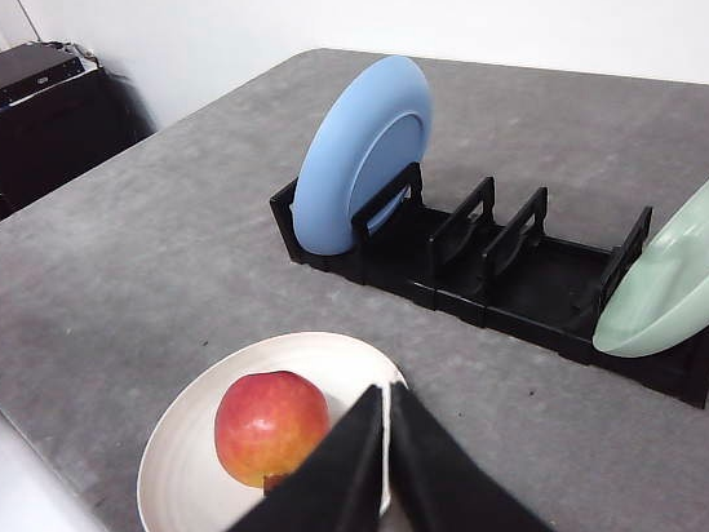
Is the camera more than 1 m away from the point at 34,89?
Yes
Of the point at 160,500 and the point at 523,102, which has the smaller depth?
The point at 160,500
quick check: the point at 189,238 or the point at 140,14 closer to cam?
The point at 189,238
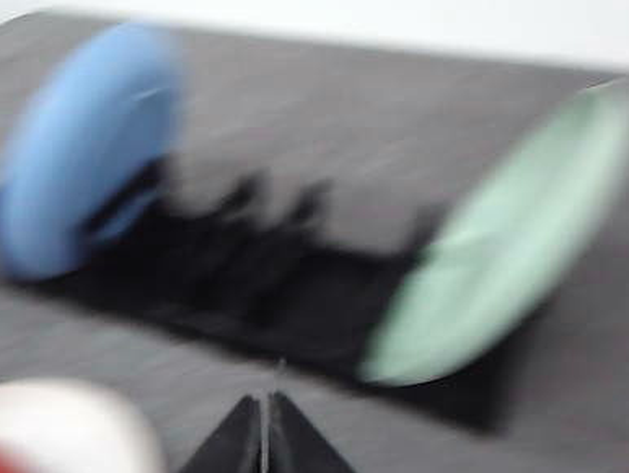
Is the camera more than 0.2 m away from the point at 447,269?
Yes
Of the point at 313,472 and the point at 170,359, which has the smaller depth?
The point at 313,472
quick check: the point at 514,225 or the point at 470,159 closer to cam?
The point at 514,225
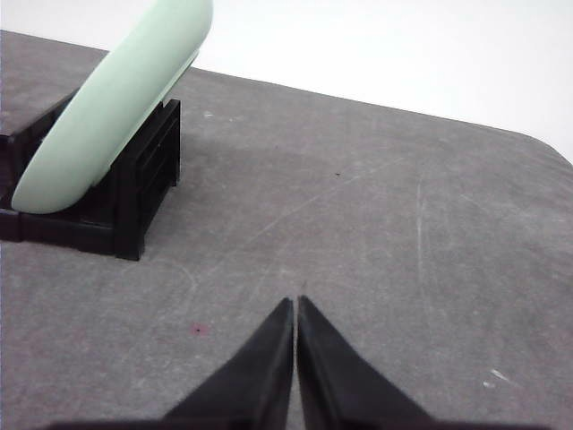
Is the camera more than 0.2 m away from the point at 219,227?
Yes
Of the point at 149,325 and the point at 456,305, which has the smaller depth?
The point at 149,325
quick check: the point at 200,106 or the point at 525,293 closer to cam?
The point at 525,293
